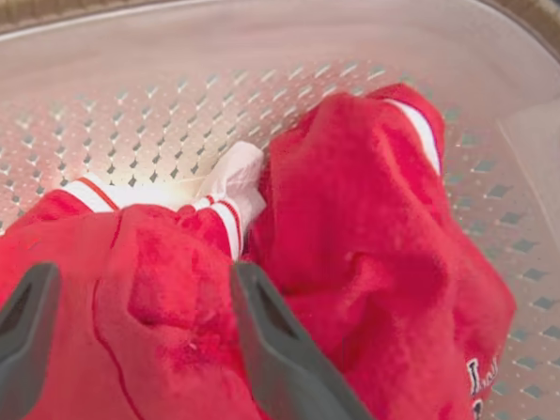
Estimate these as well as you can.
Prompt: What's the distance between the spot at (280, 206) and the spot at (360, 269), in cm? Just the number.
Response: 3.9

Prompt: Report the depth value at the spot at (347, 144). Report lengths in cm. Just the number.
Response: 15.7

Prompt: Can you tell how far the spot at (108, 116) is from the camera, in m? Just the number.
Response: 0.173

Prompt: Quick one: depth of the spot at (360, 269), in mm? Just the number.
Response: 146

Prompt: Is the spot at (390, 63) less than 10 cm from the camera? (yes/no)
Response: no

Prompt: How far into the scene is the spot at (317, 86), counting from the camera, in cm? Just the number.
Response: 20.4

